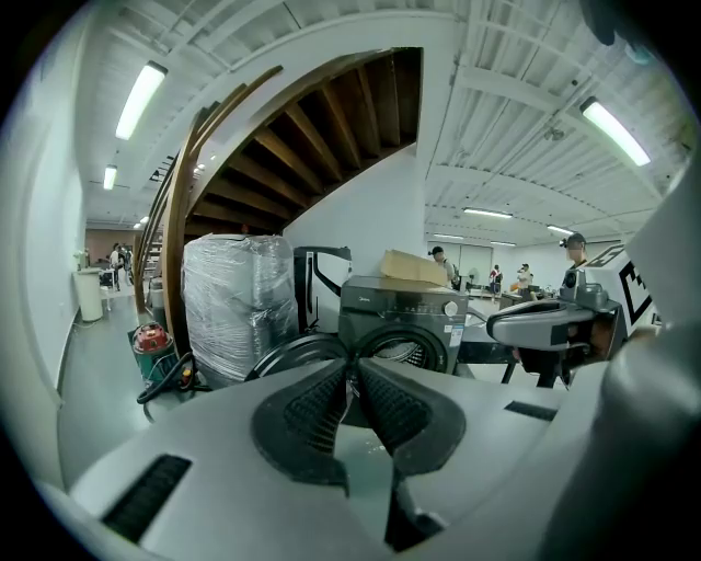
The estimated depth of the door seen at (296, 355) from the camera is 475 millimeters.
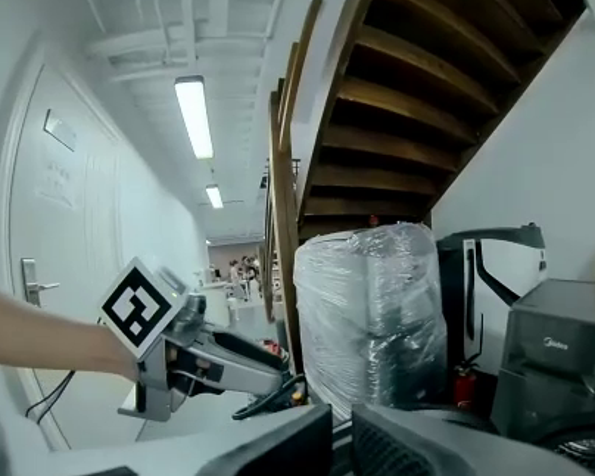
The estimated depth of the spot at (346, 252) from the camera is 784 millimeters.
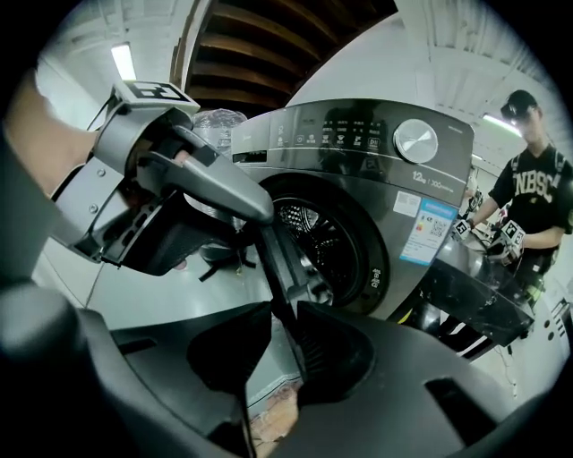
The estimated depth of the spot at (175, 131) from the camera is 66 millimeters.
